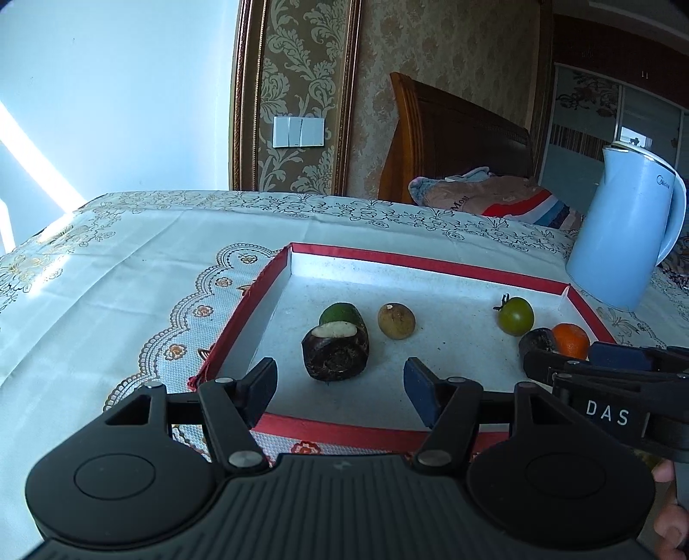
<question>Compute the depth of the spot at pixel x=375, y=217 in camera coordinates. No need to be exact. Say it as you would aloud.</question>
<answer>fifty-one centimetres</answer>
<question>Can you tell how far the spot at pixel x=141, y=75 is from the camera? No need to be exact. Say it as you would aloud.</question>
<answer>fifty-three centimetres</answer>
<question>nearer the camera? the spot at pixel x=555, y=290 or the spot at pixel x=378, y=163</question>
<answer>the spot at pixel x=555, y=290</answer>
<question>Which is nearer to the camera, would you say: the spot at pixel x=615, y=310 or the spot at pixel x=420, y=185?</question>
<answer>the spot at pixel x=615, y=310</answer>
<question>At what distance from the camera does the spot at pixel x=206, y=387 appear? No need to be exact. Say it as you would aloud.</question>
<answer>nine centimetres</answer>
